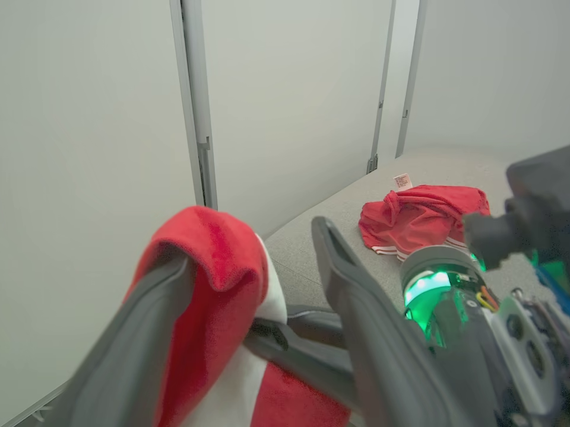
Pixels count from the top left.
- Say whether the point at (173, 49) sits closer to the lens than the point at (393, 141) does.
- Yep.
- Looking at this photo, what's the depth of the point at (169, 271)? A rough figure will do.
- Roughly 83 mm.
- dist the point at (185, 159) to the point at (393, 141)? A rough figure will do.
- Roughly 1212 mm.
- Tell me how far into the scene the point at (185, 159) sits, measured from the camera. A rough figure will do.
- Roughly 682 mm.
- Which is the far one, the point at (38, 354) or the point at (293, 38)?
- The point at (293, 38).
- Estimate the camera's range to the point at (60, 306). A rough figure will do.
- Roughly 535 mm.
